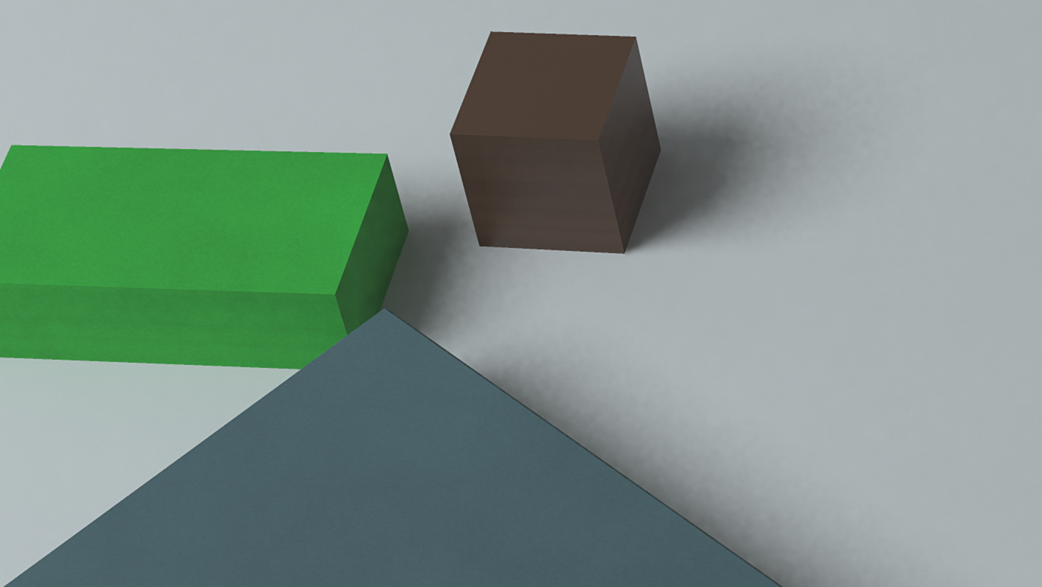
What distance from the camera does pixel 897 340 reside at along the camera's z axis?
86.8 cm

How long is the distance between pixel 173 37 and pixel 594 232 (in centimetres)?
13.6

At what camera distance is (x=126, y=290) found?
0.890 metres

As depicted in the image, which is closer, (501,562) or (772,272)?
(501,562)

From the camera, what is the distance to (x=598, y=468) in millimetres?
824

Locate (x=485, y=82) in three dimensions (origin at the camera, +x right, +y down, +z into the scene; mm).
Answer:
(-8, -45, 900)

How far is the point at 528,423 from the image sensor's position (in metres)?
0.836

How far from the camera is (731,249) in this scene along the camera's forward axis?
0.897 m

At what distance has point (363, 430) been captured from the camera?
33.20 inches

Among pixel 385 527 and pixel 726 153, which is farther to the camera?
pixel 726 153

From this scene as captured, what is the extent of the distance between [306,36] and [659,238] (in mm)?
117

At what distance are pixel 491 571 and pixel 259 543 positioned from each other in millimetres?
49

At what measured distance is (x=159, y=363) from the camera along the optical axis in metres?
0.904

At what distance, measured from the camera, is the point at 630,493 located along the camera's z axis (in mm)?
817

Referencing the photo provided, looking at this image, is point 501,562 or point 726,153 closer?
point 501,562

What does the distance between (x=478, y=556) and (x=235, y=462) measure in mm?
60

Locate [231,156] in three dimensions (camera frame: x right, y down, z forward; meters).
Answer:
(-0.062, -0.029, 0.913)
